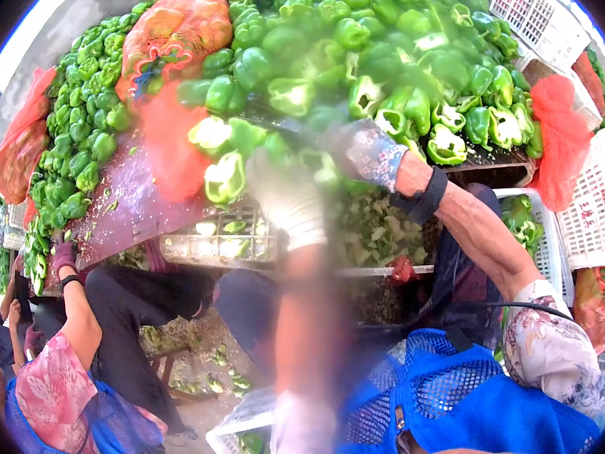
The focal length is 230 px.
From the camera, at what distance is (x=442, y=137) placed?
1.161 feet

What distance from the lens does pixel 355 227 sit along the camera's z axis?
602 millimetres

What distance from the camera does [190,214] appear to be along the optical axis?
43.2 centimetres

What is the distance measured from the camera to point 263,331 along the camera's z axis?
32.2 cm

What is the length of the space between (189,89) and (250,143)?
0.245 meters

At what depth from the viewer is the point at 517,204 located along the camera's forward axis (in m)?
0.423

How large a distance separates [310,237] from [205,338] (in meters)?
0.655

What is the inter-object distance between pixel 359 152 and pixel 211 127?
313mm

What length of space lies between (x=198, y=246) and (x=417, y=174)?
1.356 feet

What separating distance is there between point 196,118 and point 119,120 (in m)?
0.369

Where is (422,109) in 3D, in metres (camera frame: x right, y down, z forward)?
(0.213, -0.214, 0.340)

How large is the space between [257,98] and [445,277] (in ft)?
1.792

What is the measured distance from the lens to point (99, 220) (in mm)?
479

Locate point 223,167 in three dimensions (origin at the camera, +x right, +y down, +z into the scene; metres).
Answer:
(-0.142, -0.107, 0.393)

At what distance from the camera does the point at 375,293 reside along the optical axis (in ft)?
2.248

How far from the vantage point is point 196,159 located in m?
0.402

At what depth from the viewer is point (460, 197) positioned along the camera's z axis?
0.235m

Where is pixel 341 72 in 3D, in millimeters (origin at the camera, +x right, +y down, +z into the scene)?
(82, -340, 422)
